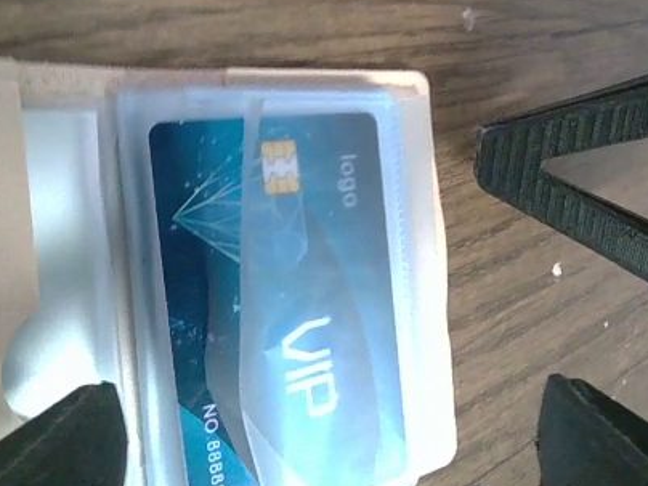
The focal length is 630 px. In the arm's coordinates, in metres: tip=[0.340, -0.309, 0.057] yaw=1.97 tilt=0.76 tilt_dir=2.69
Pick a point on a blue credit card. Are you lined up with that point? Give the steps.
Blue credit card: at (270, 209)
Where the gripper would land if lowered straight down: (229, 371)
Error right in the image: about 0.008 m
Error up in the image: about 0.032 m
Image right, in the arm's axes = (cos(yaw), sin(yaw)) = (cos(1.97), sin(1.97)) = (-0.389, 0.921)
Image up, in the arm's axes = (-sin(yaw), cos(yaw)) = (-0.921, -0.389)
Move = error right * image right + error up * image up = 0.008 * (-0.389, 0.921) + 0.032 * (-0.921, -0.389) = (-0.033, -0.005) m
Goal = tip + move = (0.340, -0.309) + (-0.033, -0.005) = (0.307, -0.314) m
Length of the move = sqrt((-0.033)^2 + (-0.005)^2) = 0.033 m
Lined up (within 0.02 m)? 0.033 >= 0.02, so no
